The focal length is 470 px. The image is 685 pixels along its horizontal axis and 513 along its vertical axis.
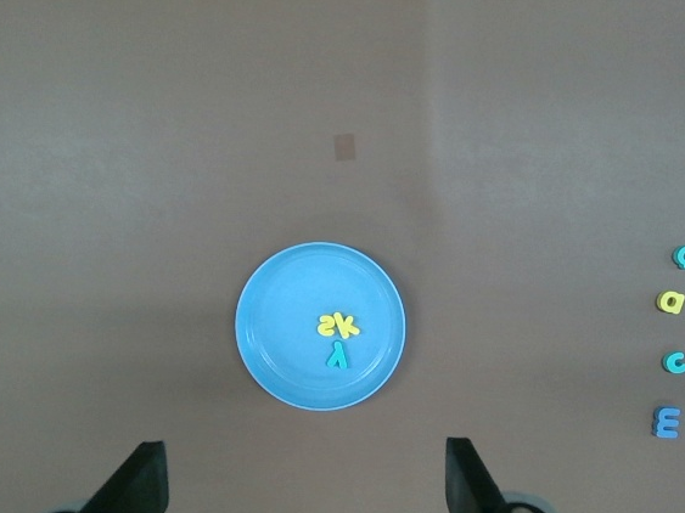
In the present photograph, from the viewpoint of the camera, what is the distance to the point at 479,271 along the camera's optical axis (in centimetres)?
55.5

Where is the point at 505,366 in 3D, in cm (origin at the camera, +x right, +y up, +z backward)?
(19.5, -13.2, -55.9)

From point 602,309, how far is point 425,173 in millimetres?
263

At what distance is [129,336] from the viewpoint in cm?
58.0

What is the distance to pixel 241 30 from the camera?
55.3 cm

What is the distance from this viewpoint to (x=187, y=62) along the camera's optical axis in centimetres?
55.8

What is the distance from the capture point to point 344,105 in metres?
0.552

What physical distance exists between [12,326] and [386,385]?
1.563ft

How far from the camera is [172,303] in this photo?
1.887ft

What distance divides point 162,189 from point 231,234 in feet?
0.329

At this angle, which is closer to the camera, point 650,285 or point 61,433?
point 650,285

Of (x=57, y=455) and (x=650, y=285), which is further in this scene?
(x=57, y=455)

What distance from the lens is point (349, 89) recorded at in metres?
0.551

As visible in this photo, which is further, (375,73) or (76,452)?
(76,452)

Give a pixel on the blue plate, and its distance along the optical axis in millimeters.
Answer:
(287,338), 565 millimeters

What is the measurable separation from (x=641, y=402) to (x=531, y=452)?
0.143 m

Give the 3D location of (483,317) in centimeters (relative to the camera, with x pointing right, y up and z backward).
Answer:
(16.7, -7.3, -55.7)

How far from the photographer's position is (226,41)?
0.554m
